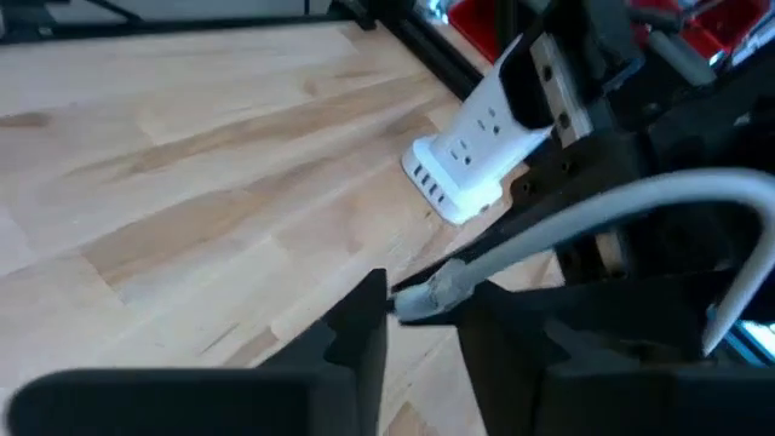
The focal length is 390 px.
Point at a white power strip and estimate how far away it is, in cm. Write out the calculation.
Position in the image: (458, 161)
Opposite edges: (460, 109), (516, 164)
Span in the image = sqrt((516 - 460)^2 + (164 - 109)^2) = 78 px
True span ≈ 6.5 cm
Depth = focal length * true span / span in the image = 390 * 6.5 / 78 = 32.5 cm
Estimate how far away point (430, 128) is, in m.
0.43
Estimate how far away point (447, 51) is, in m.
0.54
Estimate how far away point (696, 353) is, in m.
0.10
